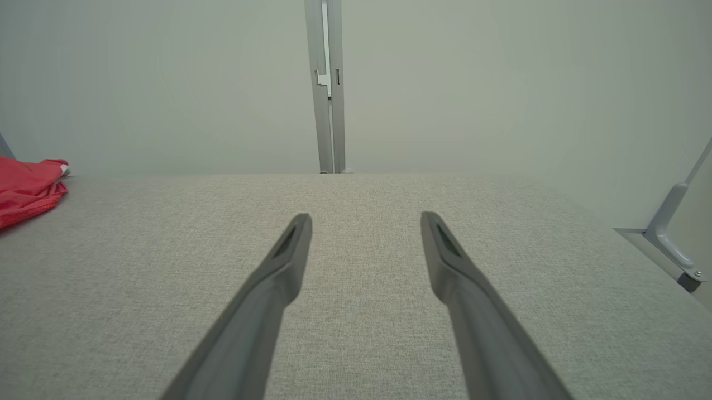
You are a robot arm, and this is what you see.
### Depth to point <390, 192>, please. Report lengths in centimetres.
about 40.8 cm

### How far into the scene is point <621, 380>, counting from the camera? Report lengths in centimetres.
about 18.7 cm

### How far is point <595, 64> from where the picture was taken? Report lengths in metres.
about 0.616 m

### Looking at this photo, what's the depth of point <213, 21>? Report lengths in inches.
about 24.1 in

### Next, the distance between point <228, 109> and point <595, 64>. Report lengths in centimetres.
about 89.4 cm

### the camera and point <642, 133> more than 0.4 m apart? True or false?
true

